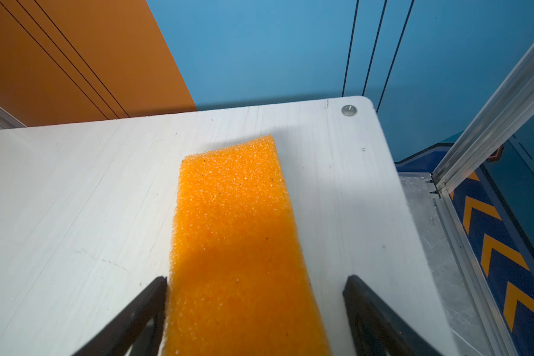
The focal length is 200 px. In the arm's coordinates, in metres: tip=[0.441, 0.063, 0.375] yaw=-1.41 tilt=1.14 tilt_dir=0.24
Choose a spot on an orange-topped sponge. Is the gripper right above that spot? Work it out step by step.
Orange-topped sponge: at (243, 307)
Going straight down, the gripper lands at: (257, 286)
Error right in the image: about -0.004 m
Error up in the image: about -0.008 m
Image right, in the arm's axes = (cos(yaw), sin(yaw)) = (cos(-1.41), sin(-1.41)) = (0.160, -0.987)
Image up, in the arm's axes = (-sin(yaw), cos(yaw)) = (0.987, 0.160)
Move = error right * image right + error up * image up = -0.004 * (0.160, -0.987) + (-0.008) * (0.987, 0.160) = (-0.009, 0.003) m
Goal = tip + move = (0.441, 0.063) + (-0.009, 0.003) = (0.432, 0.066) m
Distance to move = sqrt((-0.009)^2 + 0.003^2) = 0.009 m
Lined up (within 0.02 m)? 0.009 < 0.02, so yes
